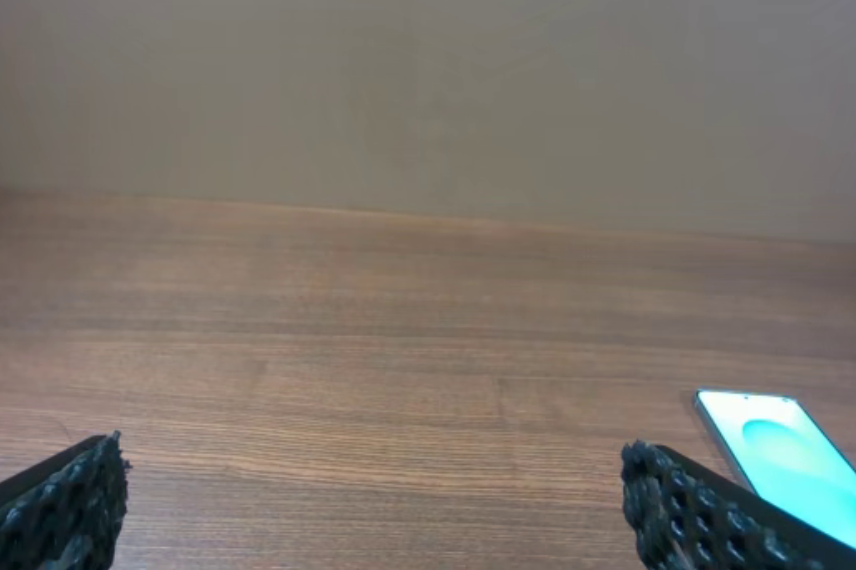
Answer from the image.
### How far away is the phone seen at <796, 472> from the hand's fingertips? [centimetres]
33.9 centimetres

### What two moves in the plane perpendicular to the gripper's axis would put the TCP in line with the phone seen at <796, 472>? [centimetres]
right 24.4 centimetres / down 17.0 centimetres

